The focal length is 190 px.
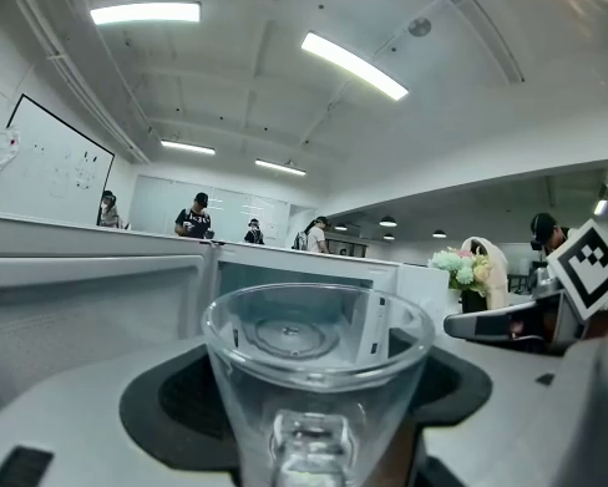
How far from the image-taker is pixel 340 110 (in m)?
3.200

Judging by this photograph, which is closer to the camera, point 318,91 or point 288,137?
point 318,91

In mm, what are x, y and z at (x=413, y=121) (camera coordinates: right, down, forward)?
(1956, -2231, 2742)

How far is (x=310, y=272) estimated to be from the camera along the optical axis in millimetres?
320

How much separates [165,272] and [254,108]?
454.9 centimetres

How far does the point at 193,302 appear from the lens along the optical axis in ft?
0.885

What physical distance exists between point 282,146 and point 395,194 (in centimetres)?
314.9

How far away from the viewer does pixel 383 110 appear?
2922mm

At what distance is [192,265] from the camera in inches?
10.14

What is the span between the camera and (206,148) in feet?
12.273

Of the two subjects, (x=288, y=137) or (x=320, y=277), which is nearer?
(x=320, y=277)

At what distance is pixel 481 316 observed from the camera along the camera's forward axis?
0.139 m

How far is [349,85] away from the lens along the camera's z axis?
2522 millimetres

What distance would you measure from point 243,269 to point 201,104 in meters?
4.834

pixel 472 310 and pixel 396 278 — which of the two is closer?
pixel 396 278

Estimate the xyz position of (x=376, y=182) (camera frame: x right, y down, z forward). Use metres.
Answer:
(1.551, -1.312, 3.742)

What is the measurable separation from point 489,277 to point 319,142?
195.81 inches
